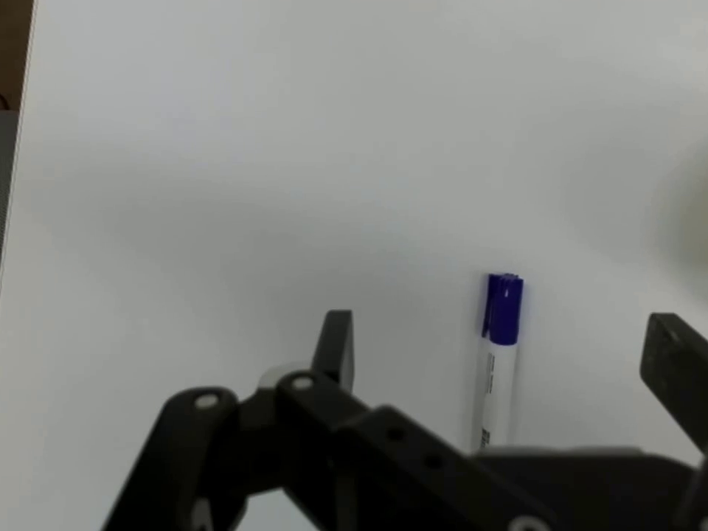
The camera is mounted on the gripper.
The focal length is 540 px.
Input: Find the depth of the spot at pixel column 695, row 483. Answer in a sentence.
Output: The depth of the spot at pixel column 695, row 483 is 0.074 meters.
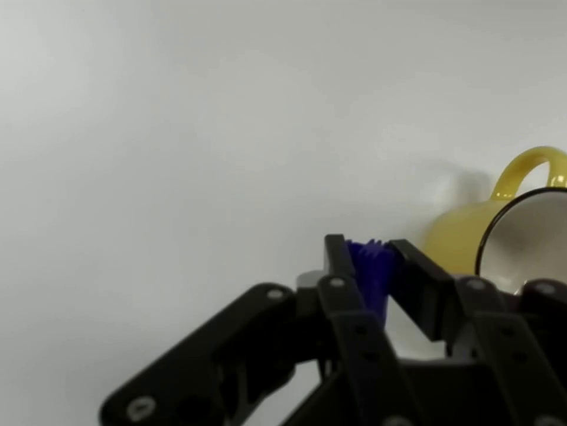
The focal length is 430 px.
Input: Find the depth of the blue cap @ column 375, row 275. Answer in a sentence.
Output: The depth of the blue cap @ column 375, row 275 is 0.154 meters.
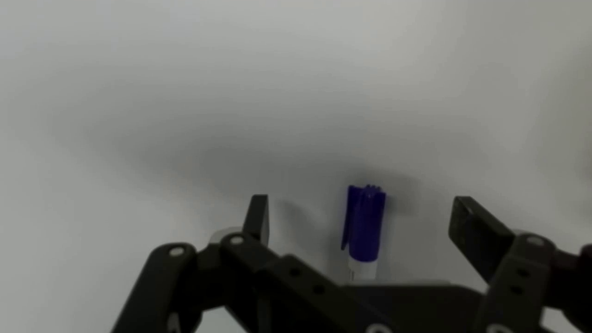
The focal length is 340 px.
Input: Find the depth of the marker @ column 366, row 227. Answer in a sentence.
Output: The depth of the marker @ column 366, row 227 is 0.168 meters.
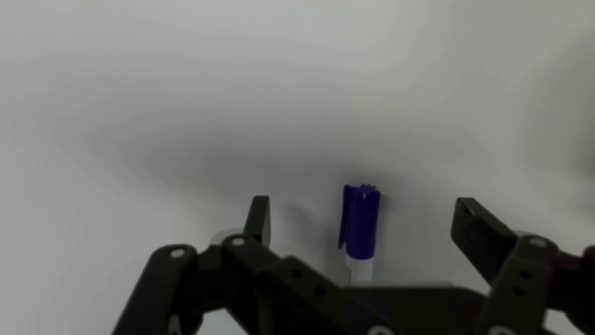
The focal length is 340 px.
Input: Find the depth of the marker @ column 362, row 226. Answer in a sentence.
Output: The depth of the marker @ column 362, row 226 is 0.173 meters.
